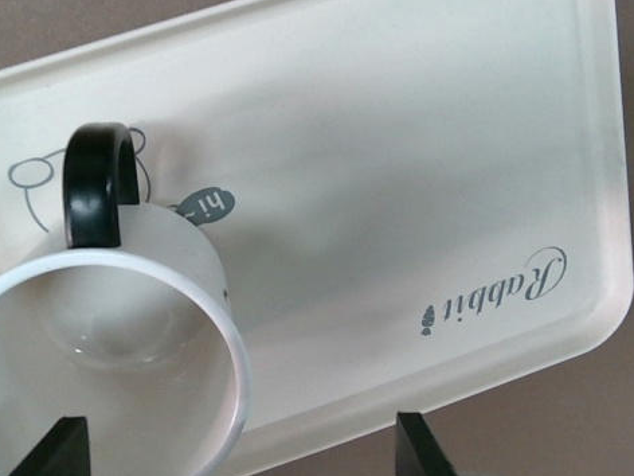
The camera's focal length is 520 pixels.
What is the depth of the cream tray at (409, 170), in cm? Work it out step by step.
True span ≈ 22.3 cm
Edge pixels: (242, 1), (370, 431)
Apparent span = √((370 − 242)² + (431 − 1)²) = 449 px
Depth = focal length × true span / apparent span = 520 × 22.3 / 449 = 25.8 cm
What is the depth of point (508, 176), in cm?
25.6
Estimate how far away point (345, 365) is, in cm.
27.2
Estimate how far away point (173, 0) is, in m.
0.21
